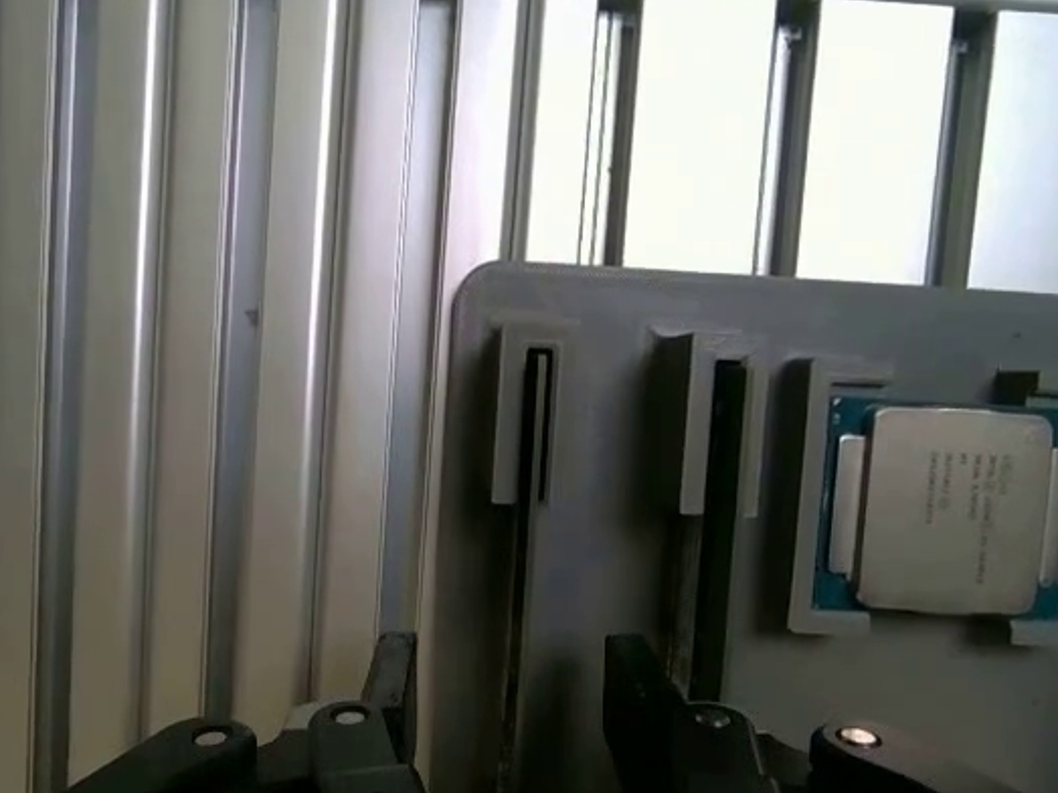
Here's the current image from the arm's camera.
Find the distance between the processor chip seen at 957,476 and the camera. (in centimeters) 16.0cm
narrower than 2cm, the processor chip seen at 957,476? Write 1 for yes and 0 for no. 0
